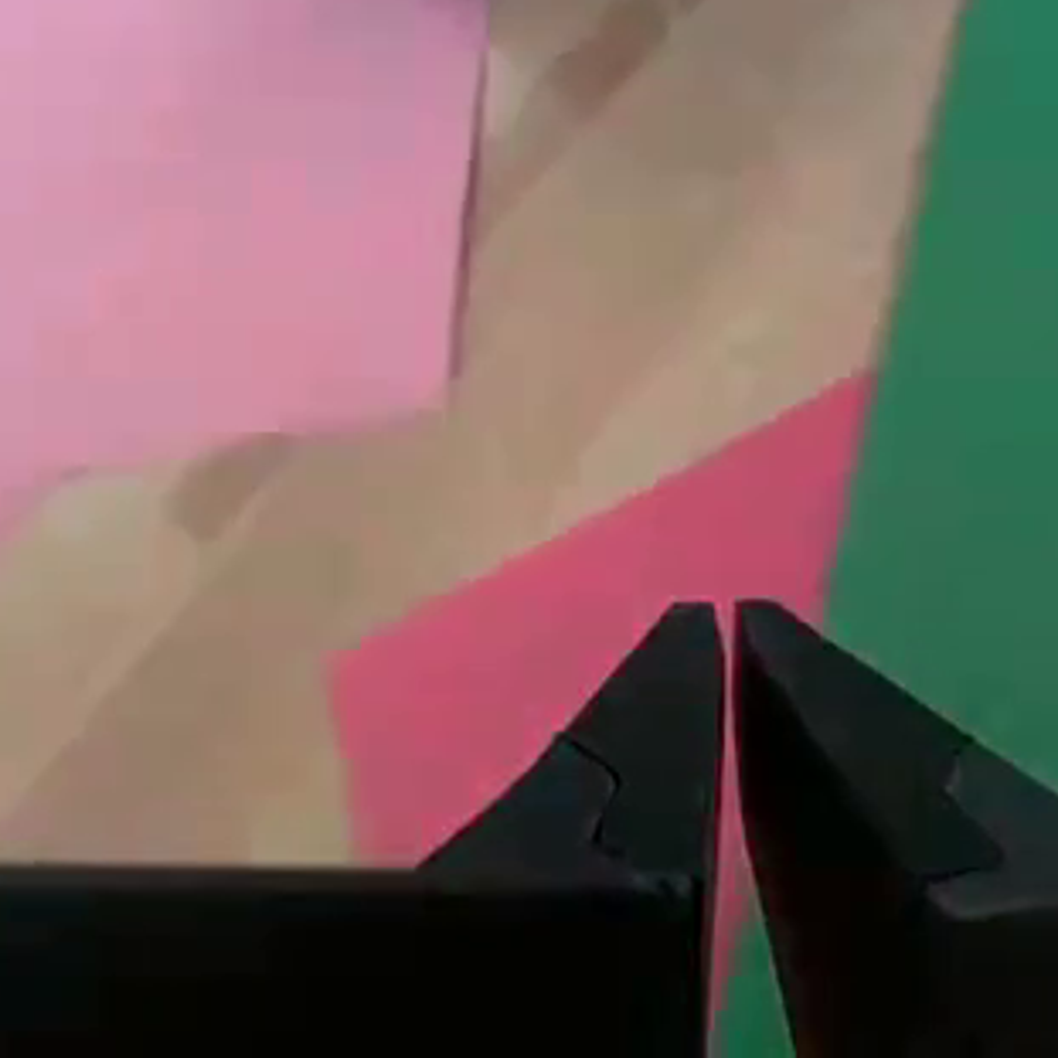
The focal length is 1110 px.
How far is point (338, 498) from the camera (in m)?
0.17
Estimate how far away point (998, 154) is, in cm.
15.6
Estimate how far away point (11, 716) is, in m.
0.17
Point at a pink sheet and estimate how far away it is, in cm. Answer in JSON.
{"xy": [460, 685], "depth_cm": 15.1}
